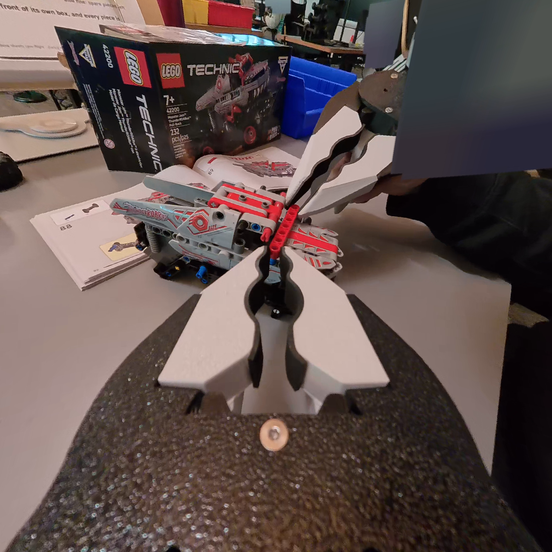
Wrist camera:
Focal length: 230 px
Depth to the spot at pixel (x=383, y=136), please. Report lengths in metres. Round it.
0.18

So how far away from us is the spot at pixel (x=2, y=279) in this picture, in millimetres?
195

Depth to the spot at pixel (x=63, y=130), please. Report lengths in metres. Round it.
0.36

